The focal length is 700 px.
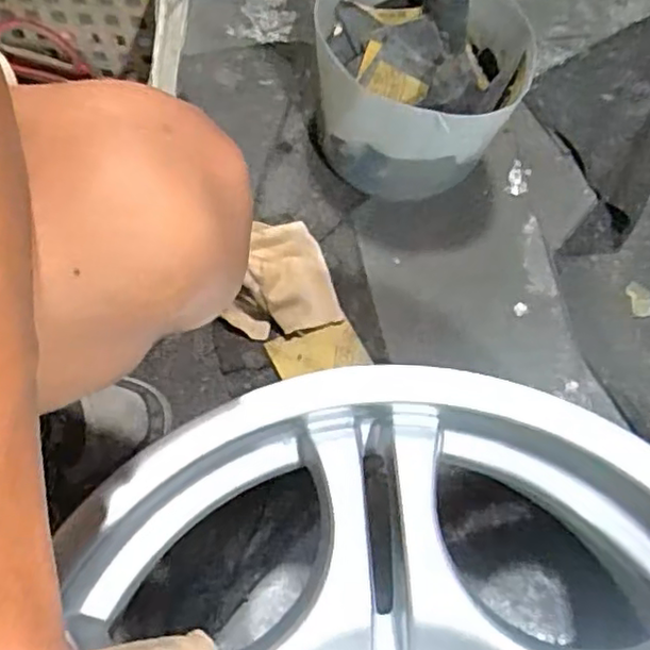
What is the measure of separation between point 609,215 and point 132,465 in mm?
483

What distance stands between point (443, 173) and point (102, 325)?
40.7 centimetres

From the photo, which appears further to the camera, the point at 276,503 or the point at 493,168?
the point at 493,168

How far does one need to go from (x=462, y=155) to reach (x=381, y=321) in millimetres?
162

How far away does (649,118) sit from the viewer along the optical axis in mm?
674

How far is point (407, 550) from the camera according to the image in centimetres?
40.8

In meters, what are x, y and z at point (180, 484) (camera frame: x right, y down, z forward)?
(-0.085, 0.092, 0.398)

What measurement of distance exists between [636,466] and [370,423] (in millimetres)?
147

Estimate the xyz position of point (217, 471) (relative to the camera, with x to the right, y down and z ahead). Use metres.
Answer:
(-0.066, 0.088, 0.418)

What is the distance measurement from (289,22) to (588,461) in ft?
1.747

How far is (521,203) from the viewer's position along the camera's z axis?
66.8cm

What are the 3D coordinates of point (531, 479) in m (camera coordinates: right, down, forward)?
(0.122, 0.092, 0.431)

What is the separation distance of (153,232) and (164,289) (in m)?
0.022

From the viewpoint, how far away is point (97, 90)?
248mm

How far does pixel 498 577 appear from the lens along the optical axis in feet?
1.864

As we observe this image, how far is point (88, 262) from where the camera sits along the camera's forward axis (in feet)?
0.760

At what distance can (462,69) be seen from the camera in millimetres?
584

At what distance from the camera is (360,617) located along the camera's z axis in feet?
1.313

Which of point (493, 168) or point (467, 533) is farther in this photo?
point (493, 168)

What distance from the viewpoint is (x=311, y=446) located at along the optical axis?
0.420 meters
